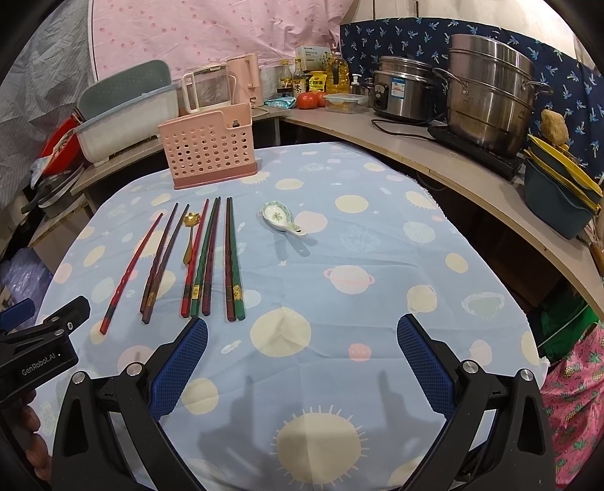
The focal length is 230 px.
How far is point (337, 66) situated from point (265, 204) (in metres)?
0.887

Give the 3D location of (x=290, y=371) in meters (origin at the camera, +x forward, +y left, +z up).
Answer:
(0.172, 0.011, -0.095)

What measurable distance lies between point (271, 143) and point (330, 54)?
0.772 meters

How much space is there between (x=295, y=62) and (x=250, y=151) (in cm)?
84.8

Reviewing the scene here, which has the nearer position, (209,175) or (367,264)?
(367,264)

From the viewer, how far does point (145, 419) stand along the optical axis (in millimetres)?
41

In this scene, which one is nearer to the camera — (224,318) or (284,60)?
(224,318)

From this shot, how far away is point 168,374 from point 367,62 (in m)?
1.417

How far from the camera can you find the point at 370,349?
184mm

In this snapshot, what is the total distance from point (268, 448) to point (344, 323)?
128 mm

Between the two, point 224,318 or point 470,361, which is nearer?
point 470,361

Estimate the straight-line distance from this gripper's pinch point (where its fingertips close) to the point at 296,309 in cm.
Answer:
9.0

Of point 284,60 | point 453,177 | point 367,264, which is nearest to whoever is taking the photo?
point 367,264

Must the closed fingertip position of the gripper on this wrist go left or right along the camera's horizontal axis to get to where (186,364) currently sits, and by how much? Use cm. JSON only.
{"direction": "left", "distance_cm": 5.1}

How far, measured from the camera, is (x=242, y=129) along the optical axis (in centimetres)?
38.4

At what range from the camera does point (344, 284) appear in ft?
0.783

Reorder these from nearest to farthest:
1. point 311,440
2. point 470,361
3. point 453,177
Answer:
point 470,361
point 311,440
point 453,177

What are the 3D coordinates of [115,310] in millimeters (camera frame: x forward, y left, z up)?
(210, 229, -68)

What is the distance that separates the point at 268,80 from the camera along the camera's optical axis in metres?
0.941

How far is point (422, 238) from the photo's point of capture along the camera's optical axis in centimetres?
28.9

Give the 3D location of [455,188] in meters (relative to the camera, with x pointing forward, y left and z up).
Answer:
(0.364, -0.286, 0.124)

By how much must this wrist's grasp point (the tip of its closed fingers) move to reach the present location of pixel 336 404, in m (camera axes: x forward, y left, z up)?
(0.022, -0.024, -0.078)

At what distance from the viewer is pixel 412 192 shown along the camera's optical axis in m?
0.388

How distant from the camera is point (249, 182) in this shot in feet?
1.374

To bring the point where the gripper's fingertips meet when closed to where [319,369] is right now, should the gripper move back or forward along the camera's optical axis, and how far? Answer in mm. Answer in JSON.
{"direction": "forward", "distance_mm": 44}

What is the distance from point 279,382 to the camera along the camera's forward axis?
0.165 meters

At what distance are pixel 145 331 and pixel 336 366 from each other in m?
0.195
